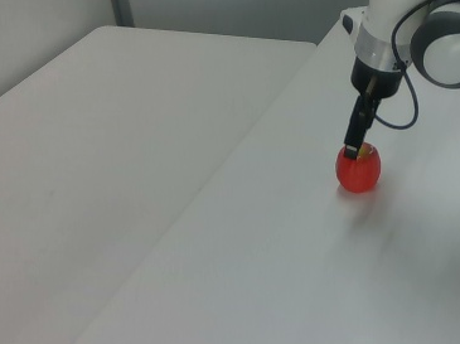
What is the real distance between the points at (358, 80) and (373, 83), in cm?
2.5
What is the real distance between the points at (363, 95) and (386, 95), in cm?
3.3
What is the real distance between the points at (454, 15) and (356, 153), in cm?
31.4
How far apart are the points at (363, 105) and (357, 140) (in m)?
0.05
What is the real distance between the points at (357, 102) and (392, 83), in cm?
7.0
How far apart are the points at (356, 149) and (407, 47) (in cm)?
19.5
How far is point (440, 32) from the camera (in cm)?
93.8
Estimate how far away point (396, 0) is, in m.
1.00
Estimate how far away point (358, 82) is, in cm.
112.9
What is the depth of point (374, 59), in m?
1.08
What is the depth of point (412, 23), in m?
1.04
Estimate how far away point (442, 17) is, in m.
0.95
